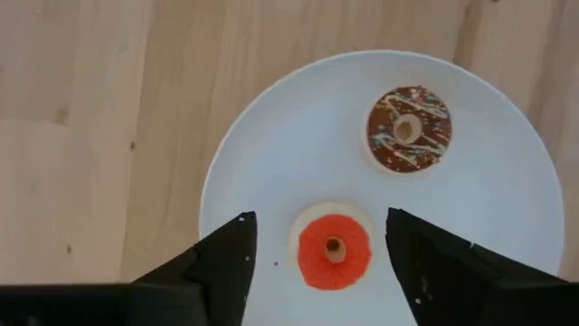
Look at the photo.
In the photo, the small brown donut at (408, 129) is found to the right of the gripper.
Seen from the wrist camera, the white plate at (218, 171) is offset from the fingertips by 0.053 m to the left.
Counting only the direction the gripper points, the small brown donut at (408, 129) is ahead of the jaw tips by 0.065 m.
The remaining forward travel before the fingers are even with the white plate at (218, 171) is 0.063 m.
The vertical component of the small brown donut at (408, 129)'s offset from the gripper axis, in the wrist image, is 0.019 m up.
